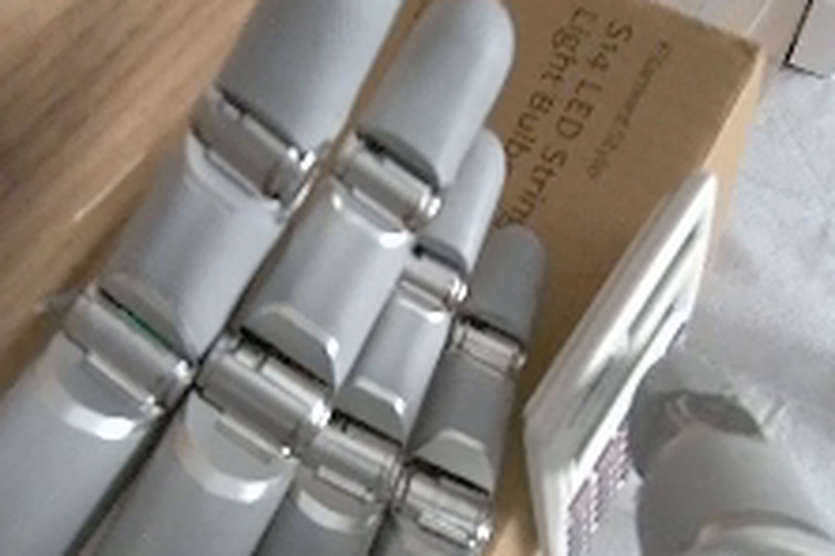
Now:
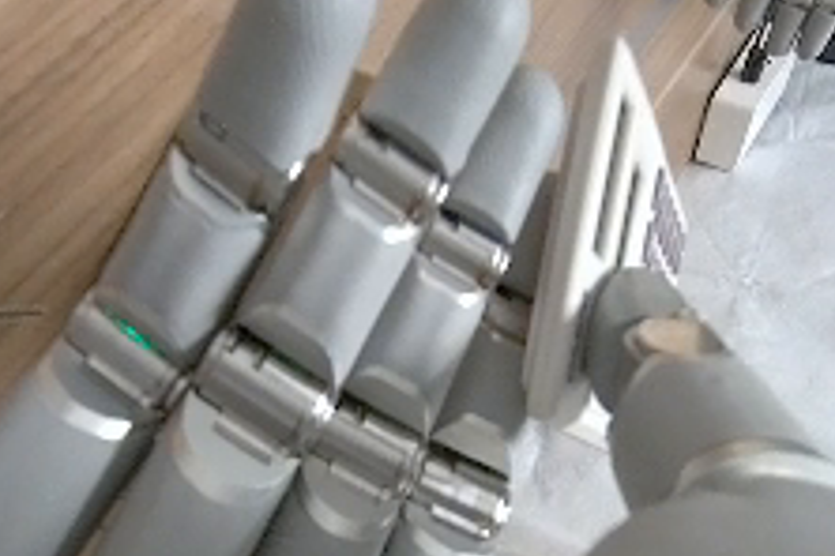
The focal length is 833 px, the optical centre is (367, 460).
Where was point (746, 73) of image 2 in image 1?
out of view
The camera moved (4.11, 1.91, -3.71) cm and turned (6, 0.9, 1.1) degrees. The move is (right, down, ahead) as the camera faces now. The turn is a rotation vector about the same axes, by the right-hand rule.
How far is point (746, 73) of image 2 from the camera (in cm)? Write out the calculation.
In image 1: out of view, so can't triangulate
Depth by eye ≈ 85.1 cm
